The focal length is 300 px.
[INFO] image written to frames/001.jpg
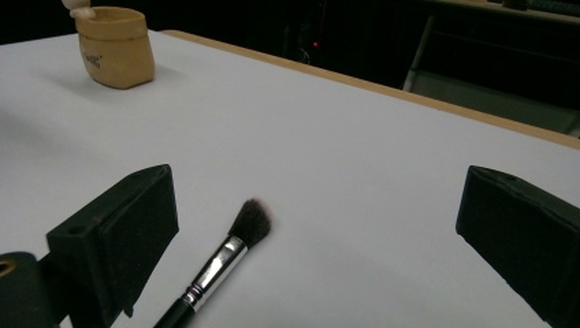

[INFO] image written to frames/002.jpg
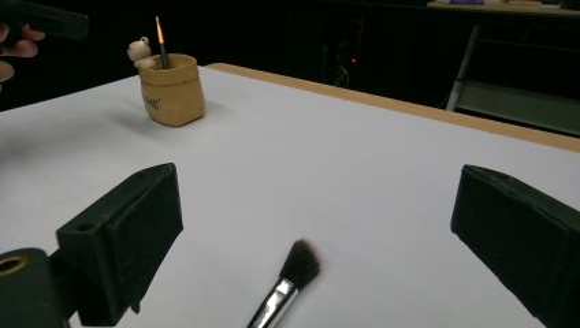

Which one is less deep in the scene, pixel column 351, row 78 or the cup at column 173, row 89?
The cup at column 173, row 89
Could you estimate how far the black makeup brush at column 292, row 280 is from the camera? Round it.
7 inches
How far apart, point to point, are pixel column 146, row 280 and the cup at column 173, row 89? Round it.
13 inches
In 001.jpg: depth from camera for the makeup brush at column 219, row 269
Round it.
6 inches
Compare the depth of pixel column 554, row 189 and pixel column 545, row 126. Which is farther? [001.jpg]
Pixel column 545, row 126
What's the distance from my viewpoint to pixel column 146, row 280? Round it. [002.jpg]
3 inches
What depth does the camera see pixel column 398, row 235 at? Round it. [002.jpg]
9 inches
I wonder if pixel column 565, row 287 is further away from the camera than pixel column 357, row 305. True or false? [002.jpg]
False
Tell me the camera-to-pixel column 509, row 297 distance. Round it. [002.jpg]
7 inches
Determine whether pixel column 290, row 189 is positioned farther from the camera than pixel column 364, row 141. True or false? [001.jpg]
False
